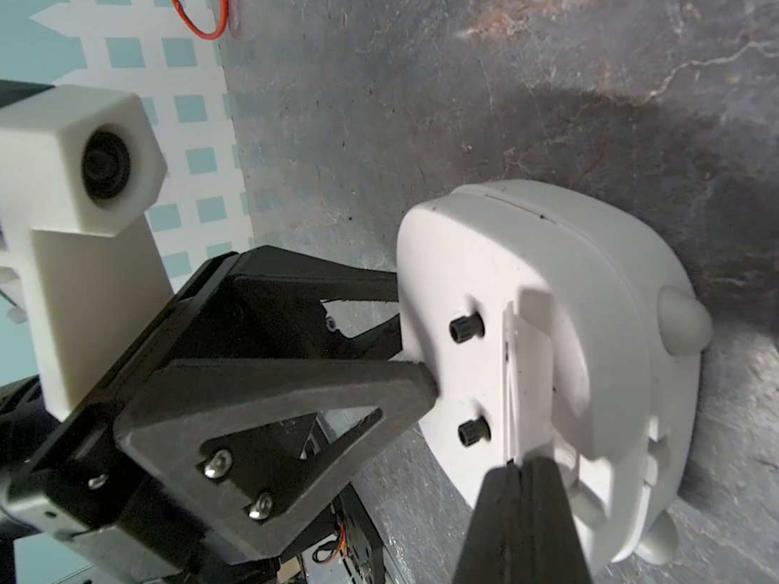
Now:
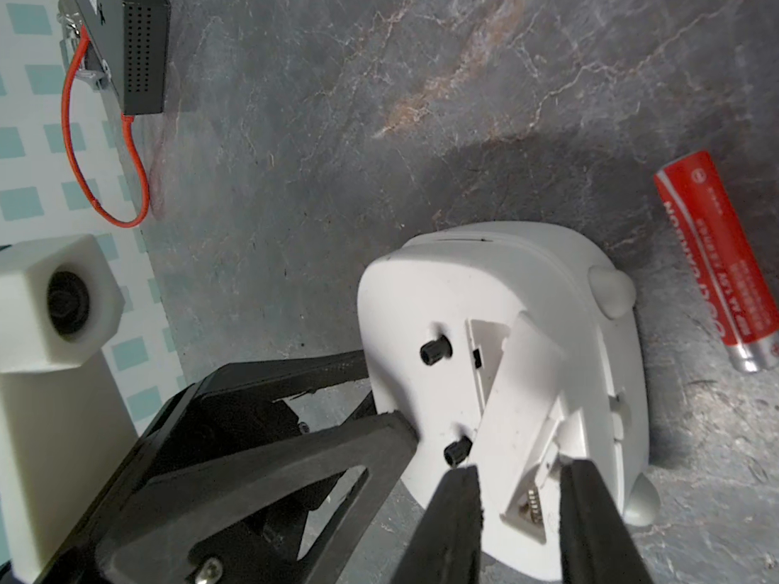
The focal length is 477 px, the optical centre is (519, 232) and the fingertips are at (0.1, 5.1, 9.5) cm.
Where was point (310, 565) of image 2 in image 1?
[313, 477]
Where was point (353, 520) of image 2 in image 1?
[360, 450]
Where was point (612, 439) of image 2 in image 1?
[642, 480]
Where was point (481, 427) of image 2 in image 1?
[500, 424]
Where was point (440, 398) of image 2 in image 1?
[469, 371]
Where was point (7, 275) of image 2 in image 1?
[40, 133]
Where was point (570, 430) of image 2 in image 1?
[595, 463]
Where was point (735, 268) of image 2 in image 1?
out of view
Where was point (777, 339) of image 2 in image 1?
out of view
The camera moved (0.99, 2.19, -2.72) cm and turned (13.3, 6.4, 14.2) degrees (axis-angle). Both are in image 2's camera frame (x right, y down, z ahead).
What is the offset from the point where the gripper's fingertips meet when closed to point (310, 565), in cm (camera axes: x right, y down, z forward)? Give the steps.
Match in image 1: (313, 477)
Lens distortion: small
Without the rotation = (313, 477) rotated by (-13.3, -6.4, -14.2) degrees = (300, 725)
Parallax in y = 725 - 565 = 160 px
Pixels from centre = 725 - 232 = 493 px
Depth = (focal length * move down - pixels from centre * move ahead) / parallax = (477 * 2.19 - 493 * (-2.72)) / 160 = (1044.63 - (-1340.96)) / 160 = 2385.59 / 160 = 14.9 cm
Right of the camera ≈ -6.5 cm
Down from the camera ≈ 9.7 cm
Offset = (right, down, depth) - fingertips = (-6.5, 9.7, 14.9) - (0.1, 5.1, 9.5) = (-6.6, 4.6, 5.4) cm
Is that point where the fingertips would close? no
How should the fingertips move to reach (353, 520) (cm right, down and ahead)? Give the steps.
Match in image 1: (360, 450)
Lens distortion: small
Without the rotation = (360, 450) rotated by (-13.3, -6.4, -14.2) degrees = (354, 665)
Parallax in y = 665 - 520 = 145 px
Pixels from centre = 665 - 232 = 433 px
Depth = (focal length * move down - pixels from centre * move ahead) / parallax = (477 * 2.19 - 433 * (-2.72)) / 145 = (1044.63 - (-1177.76)) / 145 = 2222.39 / 145 = 15.3 cm
Right of the camera ≈ -5.3 cm
Down from the camera ≈ 8.6 cm
Offset = (right, down, depth) - fingertips = (-5.3, 8.6, 15.3) - (0.1, 5.1, 9.5) = (-5.4, 3.5, 5.8) cm
Is that point where the fingertips would close? no
